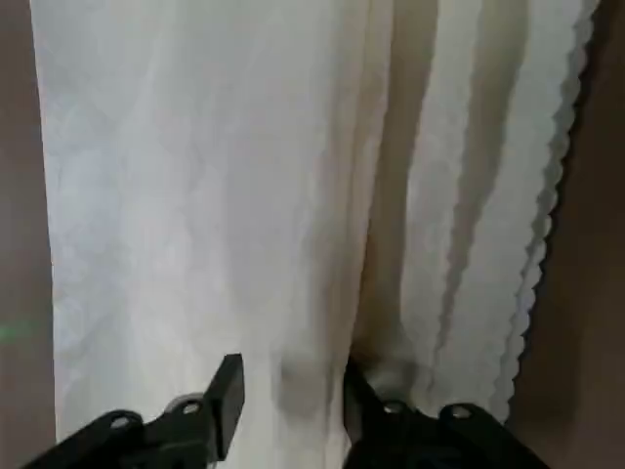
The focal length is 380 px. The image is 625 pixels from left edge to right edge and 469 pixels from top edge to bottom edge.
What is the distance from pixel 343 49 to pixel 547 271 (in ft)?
0.339

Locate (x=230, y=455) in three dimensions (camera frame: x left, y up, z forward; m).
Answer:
(0.045, -0.120, 0.205)

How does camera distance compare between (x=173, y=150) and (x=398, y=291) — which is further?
(x=173, y=150)

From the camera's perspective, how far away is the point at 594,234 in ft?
0.315

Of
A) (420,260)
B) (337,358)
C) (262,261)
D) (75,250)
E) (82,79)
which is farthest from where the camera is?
(75,250)

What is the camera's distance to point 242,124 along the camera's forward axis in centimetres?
18.2

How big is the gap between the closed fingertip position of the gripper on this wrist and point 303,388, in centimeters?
2.5

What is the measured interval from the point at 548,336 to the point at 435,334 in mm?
36

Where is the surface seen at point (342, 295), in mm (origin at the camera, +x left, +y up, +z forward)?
(-12, -24, 155)

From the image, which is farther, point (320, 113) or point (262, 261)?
point (262, 261)

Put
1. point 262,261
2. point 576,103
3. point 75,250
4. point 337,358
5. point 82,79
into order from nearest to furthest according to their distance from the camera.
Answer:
point 576,103, point 337,358, point 262,261, point 82,79, point 75,250

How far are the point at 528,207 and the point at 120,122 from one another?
243 millimetres

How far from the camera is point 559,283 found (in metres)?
0.102

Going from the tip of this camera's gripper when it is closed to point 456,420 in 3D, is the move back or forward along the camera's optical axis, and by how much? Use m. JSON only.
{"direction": "back", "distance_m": 0.058}

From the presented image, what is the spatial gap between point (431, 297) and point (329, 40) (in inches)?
4.07

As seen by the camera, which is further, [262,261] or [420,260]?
[262,261]

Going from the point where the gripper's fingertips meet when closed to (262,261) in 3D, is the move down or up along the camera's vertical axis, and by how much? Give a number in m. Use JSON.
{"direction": "up", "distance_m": 0.042}

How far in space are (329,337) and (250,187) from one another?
80 mm

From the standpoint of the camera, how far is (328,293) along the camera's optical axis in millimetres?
160

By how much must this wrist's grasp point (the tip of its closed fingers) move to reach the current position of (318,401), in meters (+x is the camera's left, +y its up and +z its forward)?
(-0.011, -0.020, 0.014)

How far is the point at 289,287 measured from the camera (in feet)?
0.572

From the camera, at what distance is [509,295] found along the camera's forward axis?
0.370ft

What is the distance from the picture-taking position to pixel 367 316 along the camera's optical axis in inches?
5.86

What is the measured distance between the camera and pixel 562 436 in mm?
105

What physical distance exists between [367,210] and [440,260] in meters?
0.033

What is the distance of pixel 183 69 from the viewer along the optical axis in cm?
20.4

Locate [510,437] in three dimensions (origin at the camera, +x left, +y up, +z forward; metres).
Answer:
(-0.048, -0.049, 0.091)
